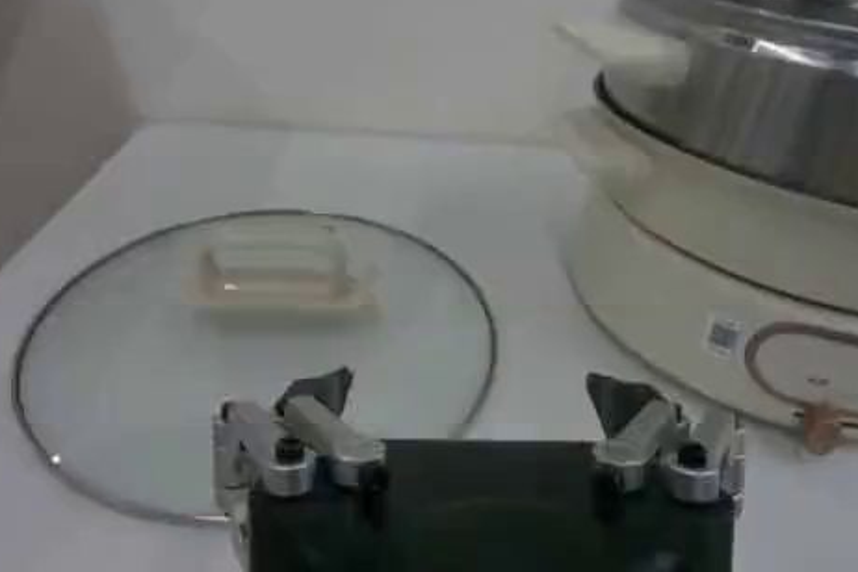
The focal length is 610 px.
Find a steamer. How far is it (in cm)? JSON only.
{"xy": [821, 93], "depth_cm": 27.5}
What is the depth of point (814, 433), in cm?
33.3
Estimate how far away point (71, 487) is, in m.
0.287
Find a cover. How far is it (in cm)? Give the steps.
Position in the image: (253, 353)
Edge pixels: (29, 434), (469, 275)
Size in pixels = √((469 - 29)² + (434 - 275)²) = 468 px
True size ≈ 28.7 cm
Distance = focal length · true size / size in pixels = 610 · 28.7 / 468 = 37.4 cm
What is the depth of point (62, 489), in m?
0.287
